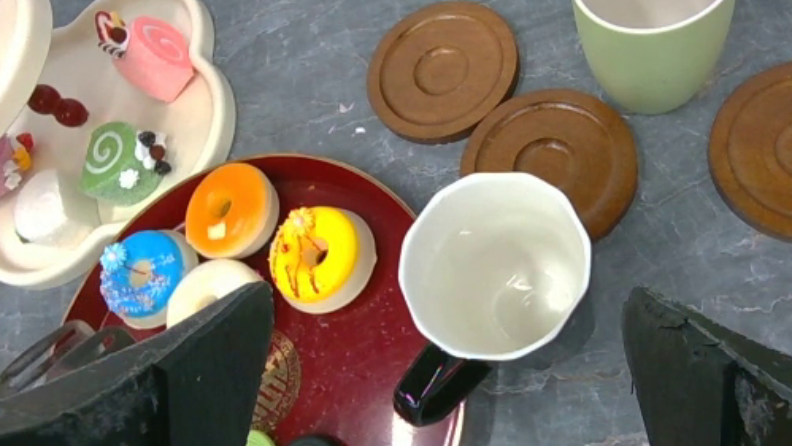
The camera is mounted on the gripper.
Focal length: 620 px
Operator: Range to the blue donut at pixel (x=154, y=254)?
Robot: ~42.0 cm
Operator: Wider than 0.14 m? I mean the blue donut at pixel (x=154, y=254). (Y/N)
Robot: N
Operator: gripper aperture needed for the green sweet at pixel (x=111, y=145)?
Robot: ~5.6 cm
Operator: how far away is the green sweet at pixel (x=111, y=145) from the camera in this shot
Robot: ~46.2 cm
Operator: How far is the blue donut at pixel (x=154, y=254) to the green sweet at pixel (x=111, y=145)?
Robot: ~10.4 cm
